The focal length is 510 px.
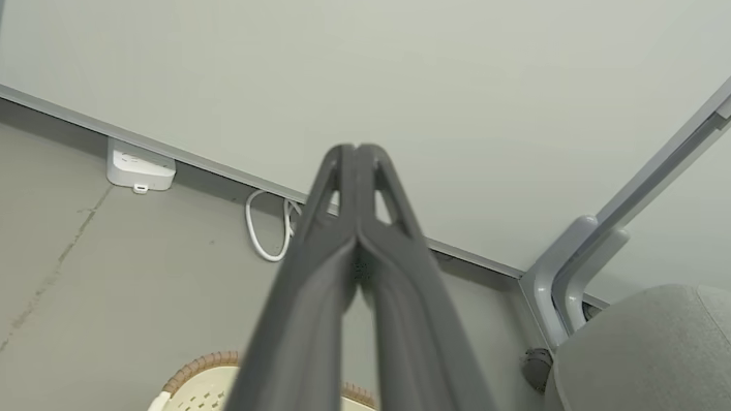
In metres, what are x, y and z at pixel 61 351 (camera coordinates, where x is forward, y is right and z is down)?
(0.556, -0.320, 0.153)

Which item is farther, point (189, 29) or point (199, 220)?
point (199, 220)

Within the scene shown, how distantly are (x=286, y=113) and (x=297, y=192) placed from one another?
0.466 feet

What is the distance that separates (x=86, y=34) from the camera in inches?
24.14

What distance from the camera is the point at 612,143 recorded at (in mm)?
769

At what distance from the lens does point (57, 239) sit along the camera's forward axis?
637 millimetres

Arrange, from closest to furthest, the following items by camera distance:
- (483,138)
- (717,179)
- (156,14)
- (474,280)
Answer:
(156,14)
(483,138)
(717,179)
(474,280)

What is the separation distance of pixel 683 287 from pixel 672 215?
0.280 meters

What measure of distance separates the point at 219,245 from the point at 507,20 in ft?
1.683

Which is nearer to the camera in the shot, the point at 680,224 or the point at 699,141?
the point at 699,141

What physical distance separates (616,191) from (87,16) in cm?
82.6

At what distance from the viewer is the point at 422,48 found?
64.9 cm

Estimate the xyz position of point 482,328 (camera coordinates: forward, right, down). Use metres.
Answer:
(0.911, 0.200, 0.209)

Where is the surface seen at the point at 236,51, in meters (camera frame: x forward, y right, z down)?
(0.638, -0.169, -0.201)

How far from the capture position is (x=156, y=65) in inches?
25.45

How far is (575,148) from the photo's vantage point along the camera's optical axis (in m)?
0.773

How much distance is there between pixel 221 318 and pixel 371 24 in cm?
42.6

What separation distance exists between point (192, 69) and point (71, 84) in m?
0.166

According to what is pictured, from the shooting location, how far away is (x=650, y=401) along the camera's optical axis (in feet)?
1.924

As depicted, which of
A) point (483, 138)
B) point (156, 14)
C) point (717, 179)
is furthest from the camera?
point (717, 179)

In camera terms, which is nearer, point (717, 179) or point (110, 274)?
point (110, 274)

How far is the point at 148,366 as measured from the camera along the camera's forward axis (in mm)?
592

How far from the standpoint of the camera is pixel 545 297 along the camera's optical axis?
0.929 m
